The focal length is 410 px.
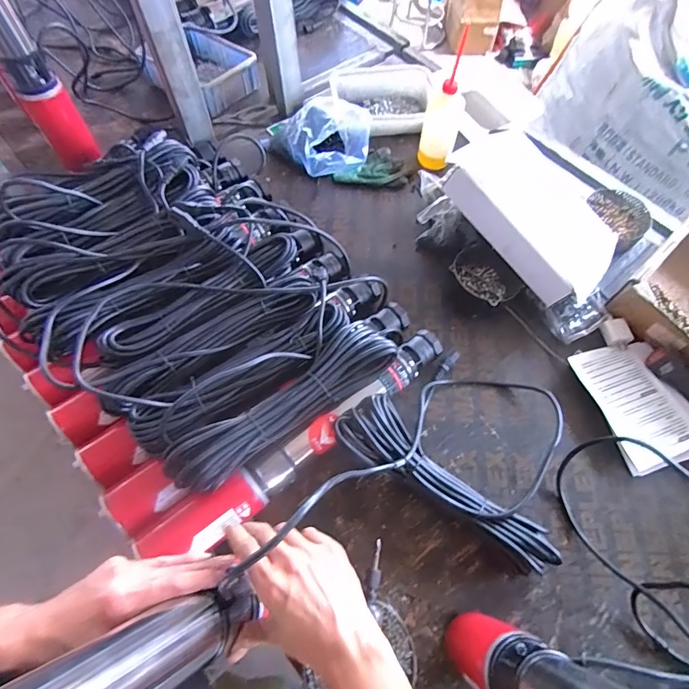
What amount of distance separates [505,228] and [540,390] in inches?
11.87

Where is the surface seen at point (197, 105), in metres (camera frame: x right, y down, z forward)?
(-0.299, -0.488, 0.877)

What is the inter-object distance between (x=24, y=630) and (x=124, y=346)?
1.174 ft

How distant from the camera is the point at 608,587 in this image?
57.3 cm

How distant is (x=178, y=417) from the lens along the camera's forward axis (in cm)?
57.1

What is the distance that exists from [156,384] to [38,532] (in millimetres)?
1367

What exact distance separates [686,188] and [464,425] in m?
1.395

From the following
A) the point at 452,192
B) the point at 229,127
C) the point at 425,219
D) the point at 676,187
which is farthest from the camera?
the point at 676,187

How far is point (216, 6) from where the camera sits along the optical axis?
1224 mm

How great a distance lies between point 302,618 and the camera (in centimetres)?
33.9

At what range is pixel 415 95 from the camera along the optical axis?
42.97 inches

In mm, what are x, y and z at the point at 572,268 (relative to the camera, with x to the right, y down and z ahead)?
(444, -146, 784)

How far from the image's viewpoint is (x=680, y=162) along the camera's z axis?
1360 millimetres

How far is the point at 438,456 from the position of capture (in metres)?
0.659

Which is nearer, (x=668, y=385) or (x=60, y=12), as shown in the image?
(x=668, y=385)

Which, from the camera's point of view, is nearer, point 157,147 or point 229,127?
point 157,147

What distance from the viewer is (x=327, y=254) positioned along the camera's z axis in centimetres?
78.2

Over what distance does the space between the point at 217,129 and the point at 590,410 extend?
1053 millimetres

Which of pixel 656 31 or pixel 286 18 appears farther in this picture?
pixel 656 31

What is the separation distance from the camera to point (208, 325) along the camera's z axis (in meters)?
0.642

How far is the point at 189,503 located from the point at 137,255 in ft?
1.354

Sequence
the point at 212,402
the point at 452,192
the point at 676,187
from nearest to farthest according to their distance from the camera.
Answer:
the point at 212,402 < the point at 452,192 < the point at 676,187

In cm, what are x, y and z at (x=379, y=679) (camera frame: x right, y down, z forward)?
(2.8, 26.0, 30.7)
